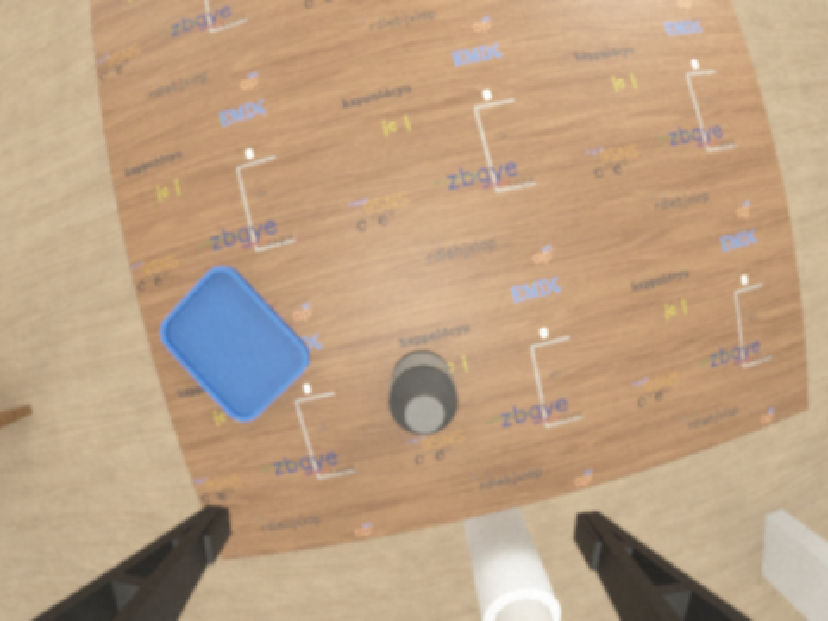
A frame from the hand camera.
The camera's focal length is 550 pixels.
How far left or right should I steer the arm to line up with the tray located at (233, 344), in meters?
left: 0.172

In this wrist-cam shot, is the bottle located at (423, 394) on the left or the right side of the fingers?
right

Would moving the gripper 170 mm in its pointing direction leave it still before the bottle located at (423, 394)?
Yes.

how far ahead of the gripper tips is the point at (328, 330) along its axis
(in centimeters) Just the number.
39.6

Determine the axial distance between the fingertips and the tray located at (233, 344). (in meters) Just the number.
0.393

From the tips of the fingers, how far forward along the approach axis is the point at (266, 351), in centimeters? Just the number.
39.3

